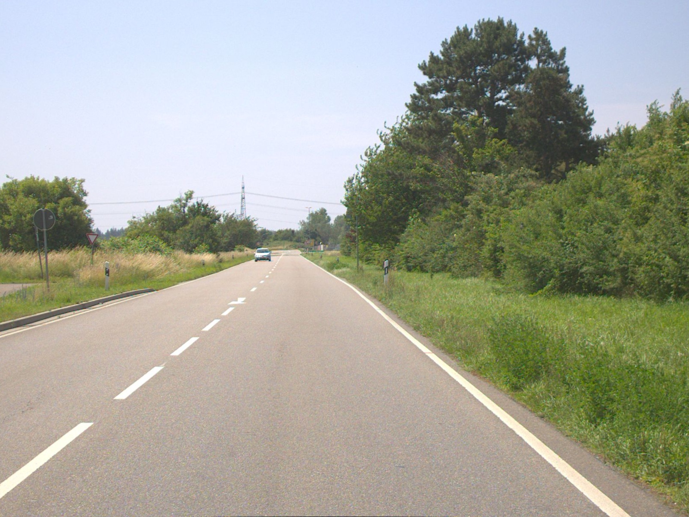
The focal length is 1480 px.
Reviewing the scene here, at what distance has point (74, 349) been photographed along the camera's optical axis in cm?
2223

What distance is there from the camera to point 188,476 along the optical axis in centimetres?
972

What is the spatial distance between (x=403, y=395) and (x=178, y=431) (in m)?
3.49

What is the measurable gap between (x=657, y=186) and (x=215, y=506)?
75.9 feet

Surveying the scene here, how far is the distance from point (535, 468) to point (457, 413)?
11.0 ft

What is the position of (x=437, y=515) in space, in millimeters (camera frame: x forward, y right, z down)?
(8328, 525, 1437)

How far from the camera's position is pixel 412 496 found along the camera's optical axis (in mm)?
8909

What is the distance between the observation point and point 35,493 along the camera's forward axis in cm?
906

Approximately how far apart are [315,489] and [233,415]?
410 centimetres

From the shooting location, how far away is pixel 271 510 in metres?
8.48

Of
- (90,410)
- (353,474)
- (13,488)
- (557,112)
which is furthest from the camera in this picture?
(557,112)

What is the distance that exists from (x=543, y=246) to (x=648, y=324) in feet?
44.3

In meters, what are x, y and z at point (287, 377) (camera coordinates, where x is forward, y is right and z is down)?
(17.07, -0.66, 1.36)

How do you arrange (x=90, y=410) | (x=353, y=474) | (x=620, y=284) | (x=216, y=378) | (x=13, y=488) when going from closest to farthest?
1. (x=13, y=488)
2. (x=353, y=474)
3. (x=90, y=410)
4. (x=216, y=378)
5. (x=620, y=284)

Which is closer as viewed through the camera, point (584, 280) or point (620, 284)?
point (620, 284)

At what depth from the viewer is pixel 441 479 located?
9.59 m

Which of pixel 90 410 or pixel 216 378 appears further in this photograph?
pixel 216 378

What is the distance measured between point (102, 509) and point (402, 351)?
1280cm

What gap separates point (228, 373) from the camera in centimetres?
1753

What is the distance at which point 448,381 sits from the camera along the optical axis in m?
16.4

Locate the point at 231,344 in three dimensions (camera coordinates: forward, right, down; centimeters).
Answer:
(2269, -173, 131)

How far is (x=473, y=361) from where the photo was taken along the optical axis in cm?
1909

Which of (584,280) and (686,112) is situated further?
(584,280)
